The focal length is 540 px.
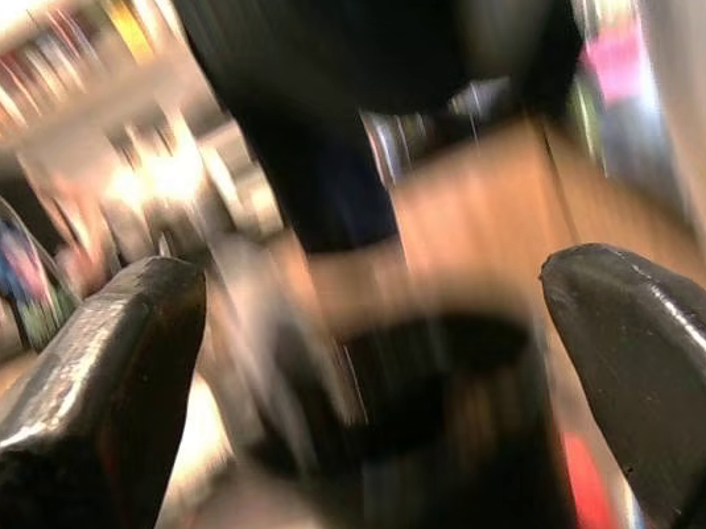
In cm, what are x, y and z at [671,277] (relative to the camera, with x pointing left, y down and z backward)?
(-4.4, 0.2, -7.3)

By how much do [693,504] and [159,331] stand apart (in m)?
0.071

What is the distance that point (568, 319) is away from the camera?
0.093 m

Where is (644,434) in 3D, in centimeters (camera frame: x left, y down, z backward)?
(-4.0, 2.3, -7.2)

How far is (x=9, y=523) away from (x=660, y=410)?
77 mm

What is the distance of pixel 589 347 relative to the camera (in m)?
0.086

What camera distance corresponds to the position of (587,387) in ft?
0.286

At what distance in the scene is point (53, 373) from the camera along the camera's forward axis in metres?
0.062

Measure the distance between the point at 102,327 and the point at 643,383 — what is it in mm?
71

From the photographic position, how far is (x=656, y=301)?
0.069m

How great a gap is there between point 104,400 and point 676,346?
6.8cm

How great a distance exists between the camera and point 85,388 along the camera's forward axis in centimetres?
6.0

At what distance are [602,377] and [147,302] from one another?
0.225ft

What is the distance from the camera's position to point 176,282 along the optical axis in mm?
82

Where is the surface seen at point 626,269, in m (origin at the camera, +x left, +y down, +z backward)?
(-0.040, 0.001, -0.078)

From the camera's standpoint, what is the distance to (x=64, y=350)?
0.217 feet

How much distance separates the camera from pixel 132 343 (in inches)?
2.58
